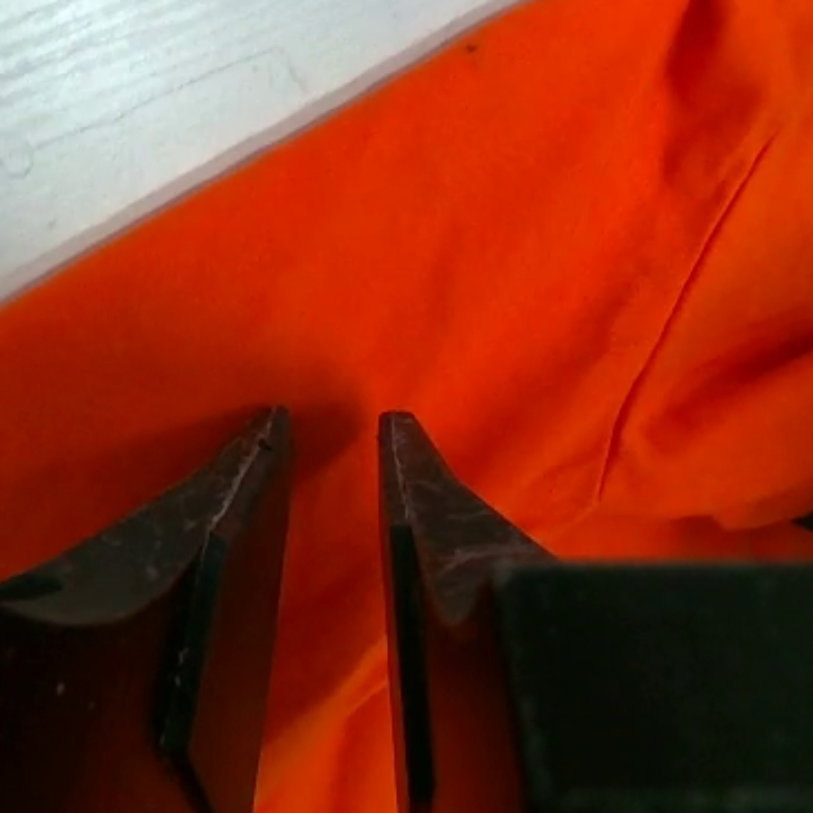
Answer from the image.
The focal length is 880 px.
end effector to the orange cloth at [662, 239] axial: 5cm.
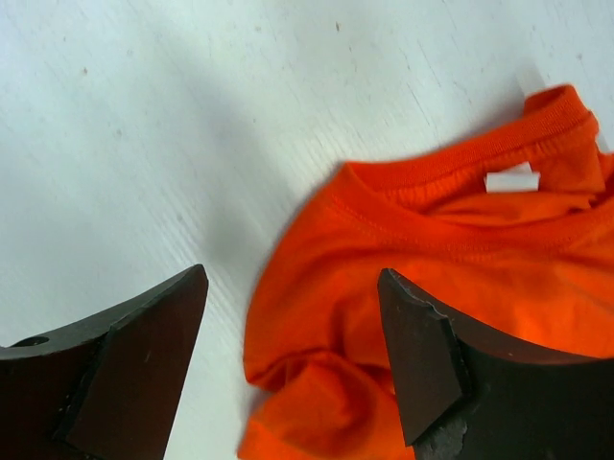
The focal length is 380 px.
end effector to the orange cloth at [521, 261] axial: 4cm.
